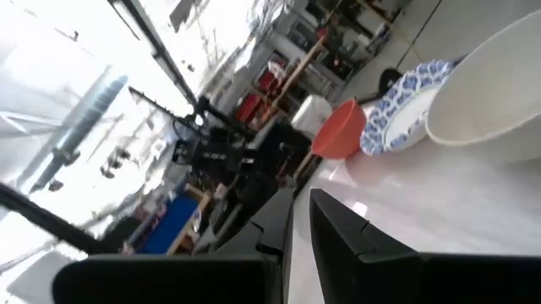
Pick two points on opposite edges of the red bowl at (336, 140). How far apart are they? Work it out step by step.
Real size ~ 13.2 cm
Edge pixels: (326, 158), (361, 109)
Size in the image = sqrt((361 - 326)**2 + (158 - 109)**2) = 60 px
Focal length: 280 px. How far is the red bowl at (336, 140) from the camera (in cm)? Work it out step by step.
Depth = focal length * real size / size in the image = 280 * 13.2 / 60 = 61.6 cm
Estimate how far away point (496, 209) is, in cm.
24.0
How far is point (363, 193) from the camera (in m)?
0.444
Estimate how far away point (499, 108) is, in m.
0.299
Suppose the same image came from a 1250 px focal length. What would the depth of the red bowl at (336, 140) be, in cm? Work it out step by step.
Depth = focal length * real size / size in the image = 1250 * 13.2 / 60 = 275.0 cm
